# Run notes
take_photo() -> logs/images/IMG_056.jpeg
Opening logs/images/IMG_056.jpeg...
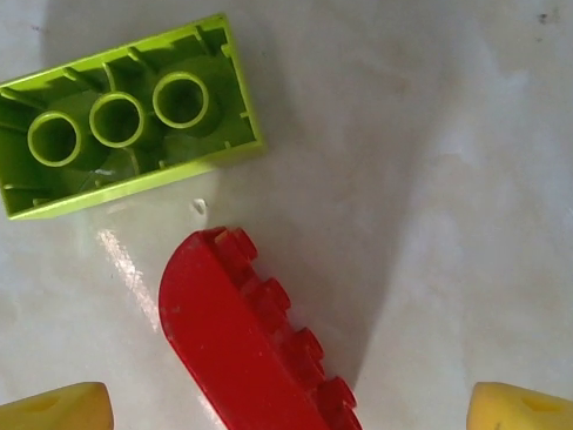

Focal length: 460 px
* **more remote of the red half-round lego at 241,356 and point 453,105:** point 453,105
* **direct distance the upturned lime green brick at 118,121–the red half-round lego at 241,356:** 7 cm
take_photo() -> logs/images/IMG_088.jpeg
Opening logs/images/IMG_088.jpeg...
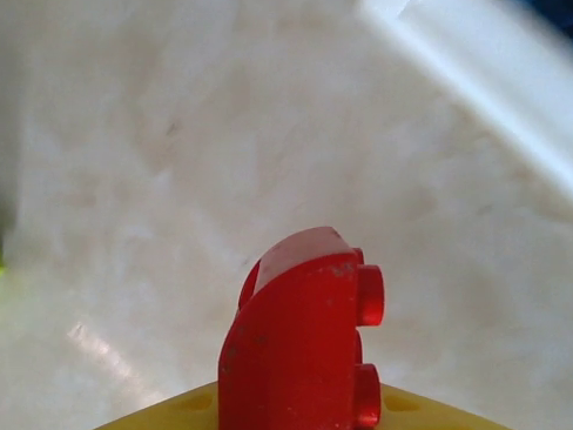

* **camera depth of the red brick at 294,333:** 6 cm
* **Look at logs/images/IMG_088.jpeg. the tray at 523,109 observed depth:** 14 cm
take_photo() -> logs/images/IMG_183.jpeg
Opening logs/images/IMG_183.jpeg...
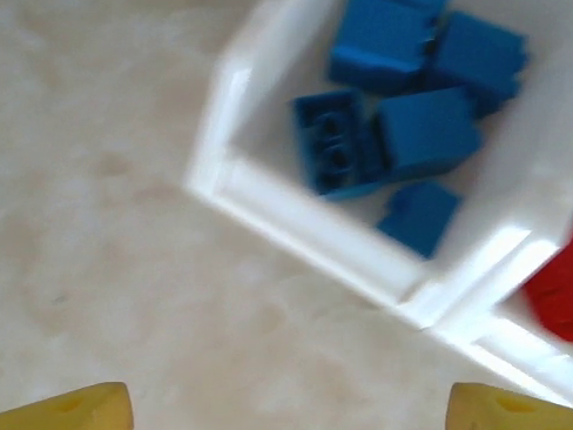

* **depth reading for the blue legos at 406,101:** 21 cm
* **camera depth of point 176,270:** 22 cm
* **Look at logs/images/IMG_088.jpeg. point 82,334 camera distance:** 18 cm
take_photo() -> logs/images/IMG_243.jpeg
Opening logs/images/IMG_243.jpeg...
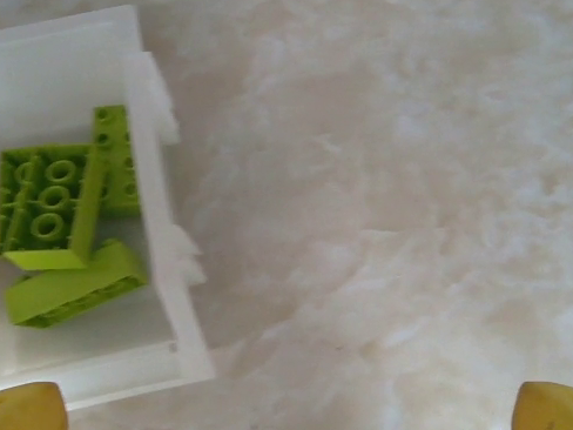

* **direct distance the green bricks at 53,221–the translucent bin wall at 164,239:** 7 cm
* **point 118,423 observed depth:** 24 cm
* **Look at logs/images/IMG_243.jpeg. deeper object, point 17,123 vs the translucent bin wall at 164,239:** point 17,123
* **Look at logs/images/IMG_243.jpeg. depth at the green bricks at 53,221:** 22 cm
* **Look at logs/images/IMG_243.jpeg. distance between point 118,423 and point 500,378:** 21 cm
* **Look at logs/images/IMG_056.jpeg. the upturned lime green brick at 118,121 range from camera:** 12 cm
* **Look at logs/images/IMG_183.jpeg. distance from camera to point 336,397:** 21 cm
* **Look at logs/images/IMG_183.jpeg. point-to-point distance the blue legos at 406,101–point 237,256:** 11 cm
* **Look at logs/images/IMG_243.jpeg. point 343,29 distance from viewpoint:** 31 cm
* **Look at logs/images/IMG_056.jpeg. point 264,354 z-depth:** 10 cm
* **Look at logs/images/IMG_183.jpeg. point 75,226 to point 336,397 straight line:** 15 cm
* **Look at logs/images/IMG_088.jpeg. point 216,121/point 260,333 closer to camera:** point 260,333
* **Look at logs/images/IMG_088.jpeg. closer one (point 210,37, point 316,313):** point 316,313
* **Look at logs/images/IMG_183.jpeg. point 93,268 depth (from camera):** 22 cm
